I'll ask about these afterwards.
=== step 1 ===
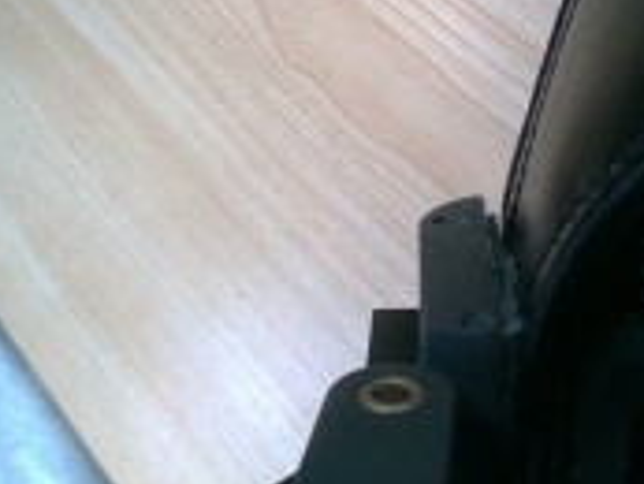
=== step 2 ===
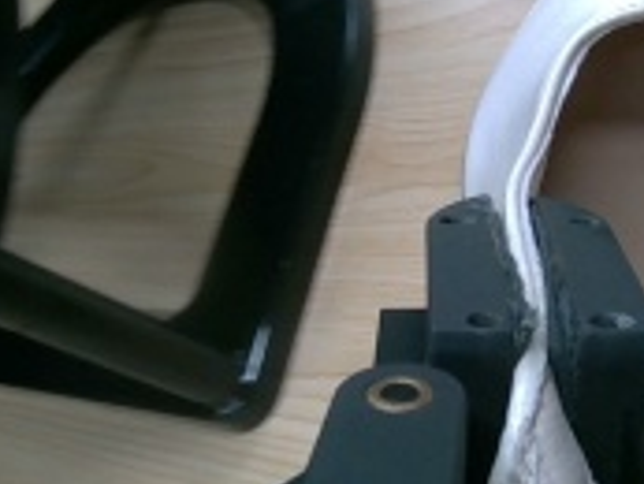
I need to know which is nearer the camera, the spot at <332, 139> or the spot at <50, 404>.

The spot at <332, 139>

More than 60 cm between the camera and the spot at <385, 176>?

Nope

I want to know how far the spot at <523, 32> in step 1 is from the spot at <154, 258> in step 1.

11.3 cm

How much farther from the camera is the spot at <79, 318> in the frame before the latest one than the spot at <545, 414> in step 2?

15.5 cm

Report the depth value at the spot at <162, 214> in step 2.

32.2 cm

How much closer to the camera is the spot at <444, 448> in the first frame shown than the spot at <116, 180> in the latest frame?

28.5 cm

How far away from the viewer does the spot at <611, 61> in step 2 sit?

15.4 cm

